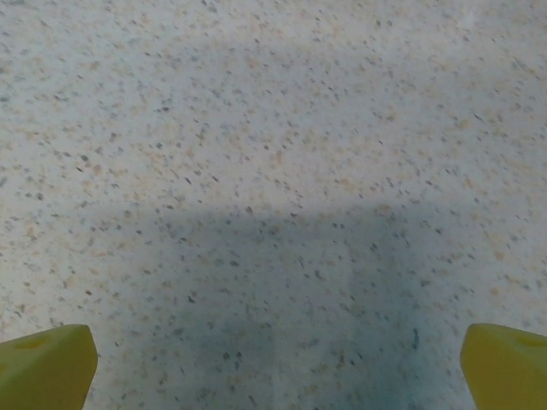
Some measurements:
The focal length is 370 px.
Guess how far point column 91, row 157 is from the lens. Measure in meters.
~0.165 meters
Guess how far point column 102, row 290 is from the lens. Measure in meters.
~0.145 meters
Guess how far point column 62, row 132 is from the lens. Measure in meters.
~0.168 meters
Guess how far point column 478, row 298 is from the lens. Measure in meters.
~0.159 meters
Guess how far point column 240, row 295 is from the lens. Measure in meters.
~0.149 meters
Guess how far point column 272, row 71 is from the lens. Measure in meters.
~0.191 meters
